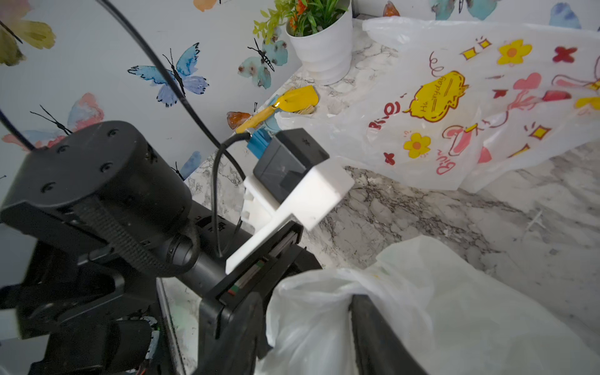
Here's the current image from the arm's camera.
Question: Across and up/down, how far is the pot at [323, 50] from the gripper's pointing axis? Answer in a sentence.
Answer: It's 1.5 inches right and 4.9 inches up.

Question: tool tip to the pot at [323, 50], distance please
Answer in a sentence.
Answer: The pot is 16.2 inches away.

